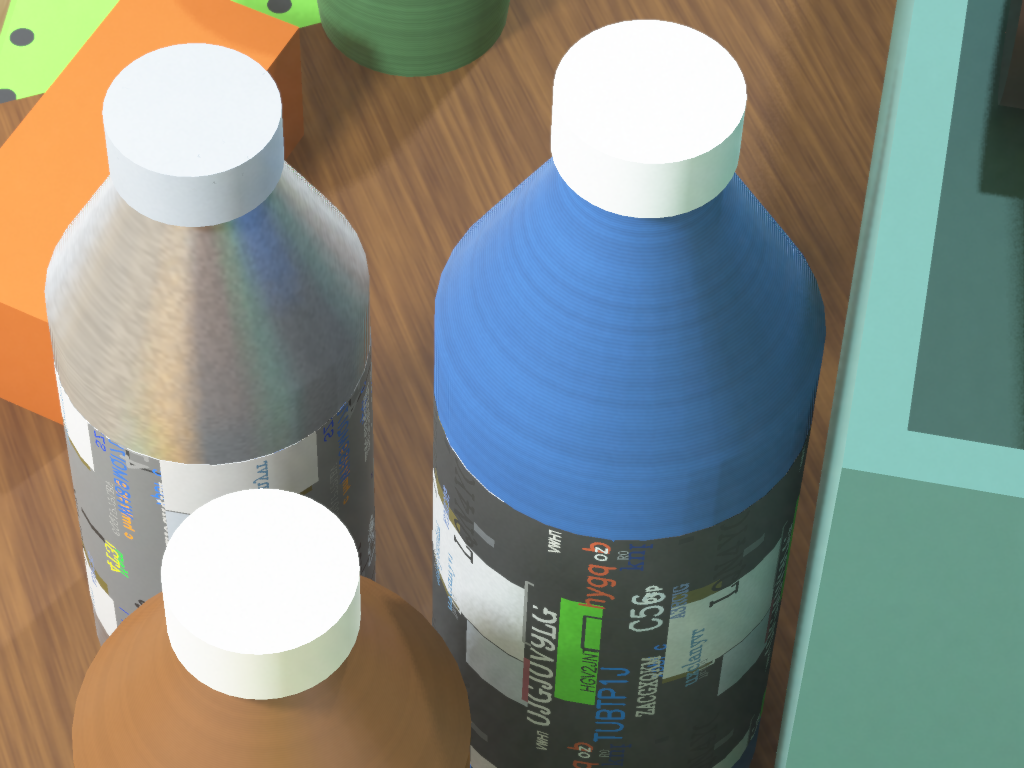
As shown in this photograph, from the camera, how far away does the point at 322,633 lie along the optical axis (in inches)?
18.27

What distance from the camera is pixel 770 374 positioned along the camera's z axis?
0.511 meters

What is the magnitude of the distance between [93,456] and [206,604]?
10.8cm

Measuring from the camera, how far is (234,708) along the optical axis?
0.477m

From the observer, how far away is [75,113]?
678mm

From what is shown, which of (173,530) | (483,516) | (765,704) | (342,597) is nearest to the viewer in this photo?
(342,597)

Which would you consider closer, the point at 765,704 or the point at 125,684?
the point at 125,684

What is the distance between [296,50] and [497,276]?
203 millimetres

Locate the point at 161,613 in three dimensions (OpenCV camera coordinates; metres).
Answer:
(-0.056, 0.037, 0.495)

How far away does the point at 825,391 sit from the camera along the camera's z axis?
68.3 centimetres

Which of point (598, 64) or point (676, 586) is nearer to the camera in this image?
point (598, 64)

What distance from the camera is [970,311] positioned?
2.276 ft

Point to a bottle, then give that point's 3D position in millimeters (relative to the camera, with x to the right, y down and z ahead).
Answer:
(622, 424), at (18, 7, 504)

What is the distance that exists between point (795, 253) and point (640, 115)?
0.190 ft

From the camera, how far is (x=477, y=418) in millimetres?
516

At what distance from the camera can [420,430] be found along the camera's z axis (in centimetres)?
67.4

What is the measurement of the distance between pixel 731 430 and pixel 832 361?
0.183 m

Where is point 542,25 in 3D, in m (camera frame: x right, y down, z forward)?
(0.007, -0.086, 0.747)
